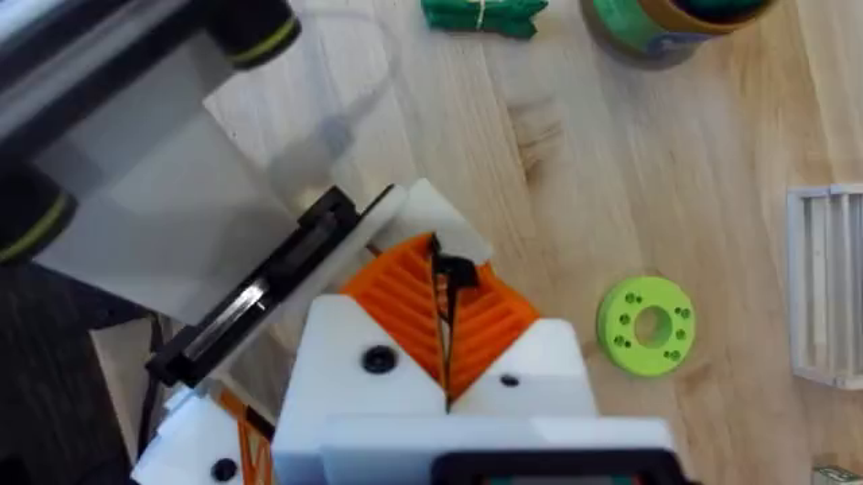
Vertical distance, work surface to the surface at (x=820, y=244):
1.6cm.
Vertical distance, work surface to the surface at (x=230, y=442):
18.0cm.
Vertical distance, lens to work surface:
40.6cm.
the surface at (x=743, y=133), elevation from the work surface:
0.0cm.
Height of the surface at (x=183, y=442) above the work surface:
17.9cm.
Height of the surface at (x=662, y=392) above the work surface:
0.0cm.
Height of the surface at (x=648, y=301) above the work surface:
2.0cm.
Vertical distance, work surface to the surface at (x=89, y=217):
26.8cm.
